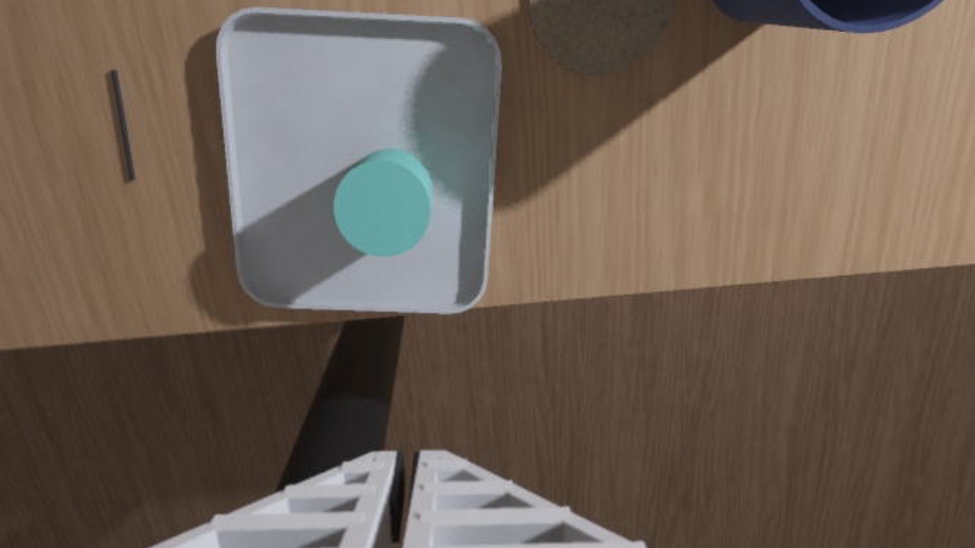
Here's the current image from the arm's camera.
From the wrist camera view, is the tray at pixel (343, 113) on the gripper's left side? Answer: Yes.
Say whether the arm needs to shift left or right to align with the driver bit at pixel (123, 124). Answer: left
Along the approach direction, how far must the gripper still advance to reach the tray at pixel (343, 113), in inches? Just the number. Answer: 11.4
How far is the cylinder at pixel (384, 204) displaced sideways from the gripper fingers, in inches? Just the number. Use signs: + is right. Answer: -1.1
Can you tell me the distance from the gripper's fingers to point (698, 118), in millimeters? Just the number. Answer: 342
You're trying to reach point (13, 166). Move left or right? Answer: left
